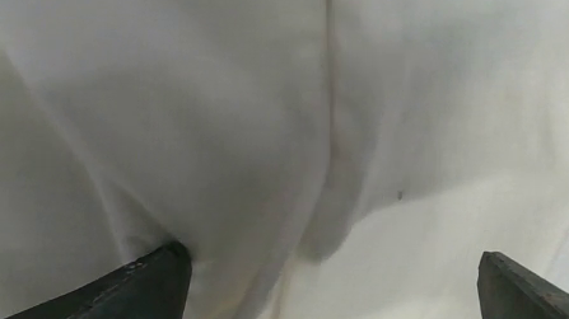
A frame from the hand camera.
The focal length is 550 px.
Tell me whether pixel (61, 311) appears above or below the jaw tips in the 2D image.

below

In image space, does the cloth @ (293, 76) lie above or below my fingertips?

above

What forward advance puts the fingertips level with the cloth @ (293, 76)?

0.030 m

